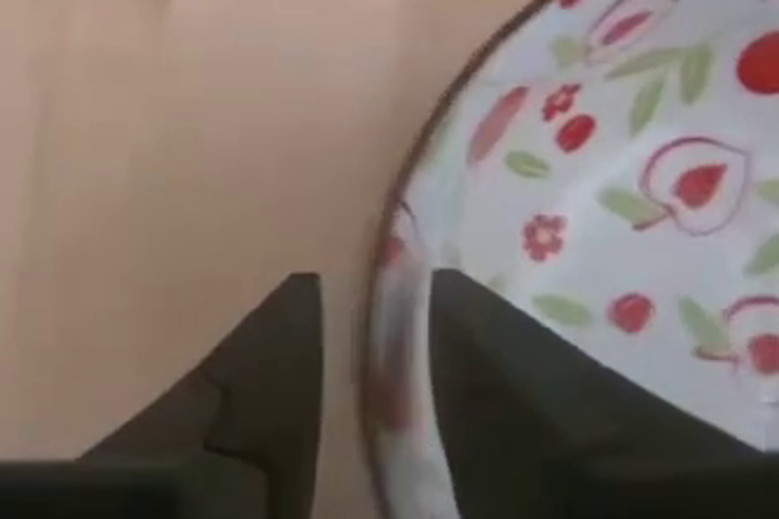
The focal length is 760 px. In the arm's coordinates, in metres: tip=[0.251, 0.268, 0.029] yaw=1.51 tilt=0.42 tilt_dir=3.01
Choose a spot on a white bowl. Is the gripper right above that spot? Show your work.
White bowl: at (714, 195)
Spot straight below the gripper: (380, 302)
Offset right in the picture ≈ 0.065 m
Offset up in the picture ≈ 0.016 m
Picture right, in the arm's axes = (cos(yaw), sin(yaw)) = (cos(1.51), sin(1.51)) = (0.061, 0.998)
Picture up, in the arm's axes = (-sin(yaw), cos(yaw)) = (-0.998, 0.061)
Move = offset right × picture right + offset up × picture up = 0.065 × (0.061, 0.998) + 0.016 × (-0.998, 0.061) = (-0.012, 0.066) m
Goal = tip + move = (0.251, 0.268) + (-0.012, 0.066) = (0.239, 0.334) m
Distance to move = √((-0.012)² + 0.066²) = 0.067 m
Lined up (within 0.02 m)? 0.067 ≥ 0.02, so no
